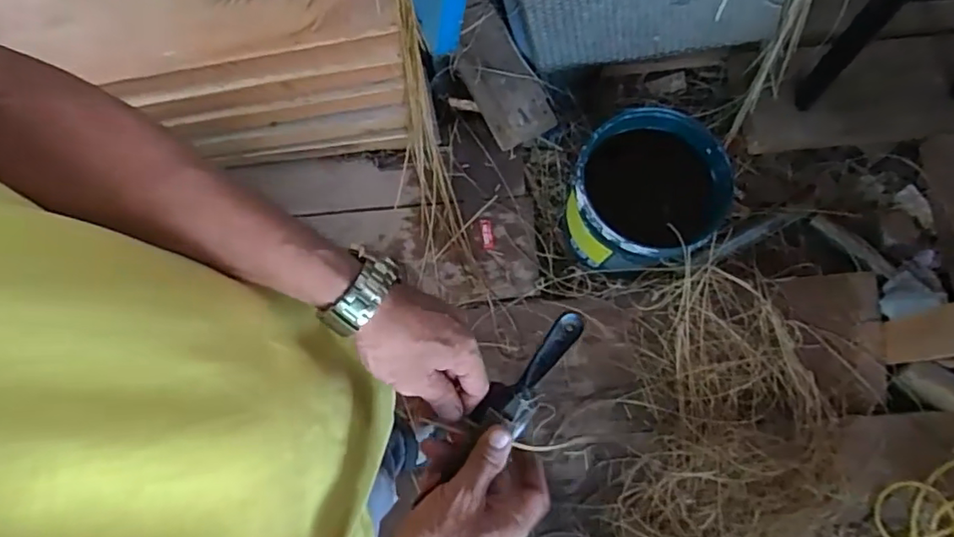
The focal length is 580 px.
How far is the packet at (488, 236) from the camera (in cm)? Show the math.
Edges: (485, 218), (490, 250)
Physical size ≈ 7.4 cm
Apparent size = √((490 - 485)² + (250 - 218)²) = 32 px
Depth = focal length · physical size / apparent size = 580 · 7.4 / 32 = 134.1 cm
